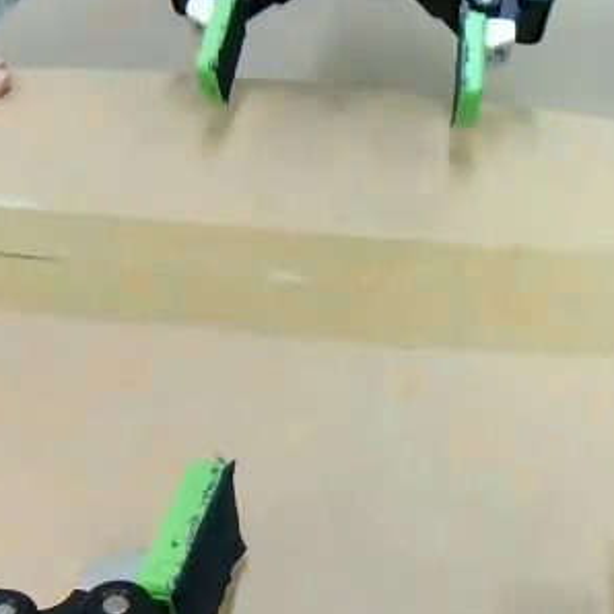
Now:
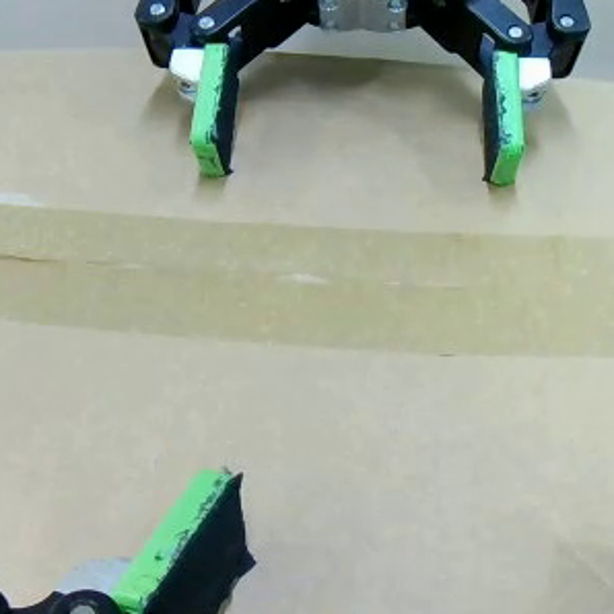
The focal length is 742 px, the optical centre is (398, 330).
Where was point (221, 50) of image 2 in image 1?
moved
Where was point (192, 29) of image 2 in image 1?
moved
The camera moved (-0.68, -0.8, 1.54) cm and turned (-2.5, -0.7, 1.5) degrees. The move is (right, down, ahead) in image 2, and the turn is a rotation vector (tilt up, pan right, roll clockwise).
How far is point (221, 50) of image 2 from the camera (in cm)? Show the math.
Match in image 1: it moved, so can't triangulate
Depth ≈ 22.2 cm
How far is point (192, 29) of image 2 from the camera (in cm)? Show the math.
Match in image 1: it moved, so can't triangulate
Depth ≈ 22.7 cm
